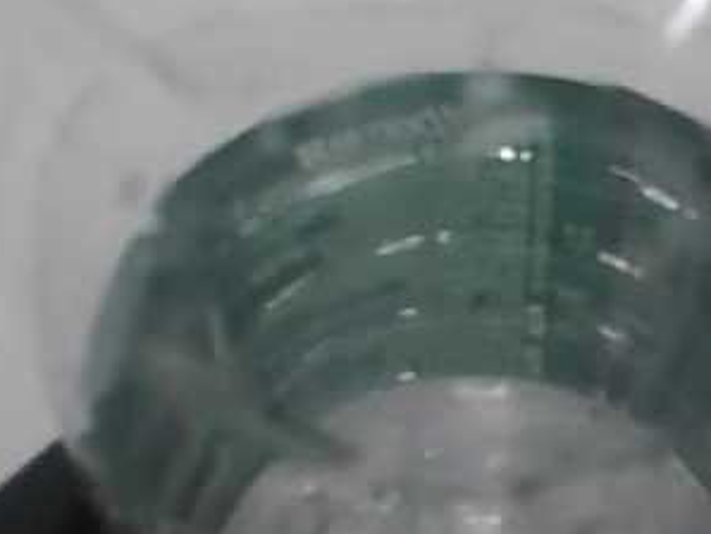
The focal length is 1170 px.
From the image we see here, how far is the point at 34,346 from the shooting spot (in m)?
0.20

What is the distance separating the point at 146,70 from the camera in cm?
24.7

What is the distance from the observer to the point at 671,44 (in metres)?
0.24

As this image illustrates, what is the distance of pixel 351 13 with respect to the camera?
0.26 m

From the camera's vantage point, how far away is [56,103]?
0.24 m

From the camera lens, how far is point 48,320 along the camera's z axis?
0.20 m

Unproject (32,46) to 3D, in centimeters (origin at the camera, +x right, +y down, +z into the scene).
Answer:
(-6.8, -4.7, 25.5)

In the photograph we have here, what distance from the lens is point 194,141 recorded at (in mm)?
231

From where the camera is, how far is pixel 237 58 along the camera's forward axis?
248 millimetres

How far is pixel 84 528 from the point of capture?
95 mm
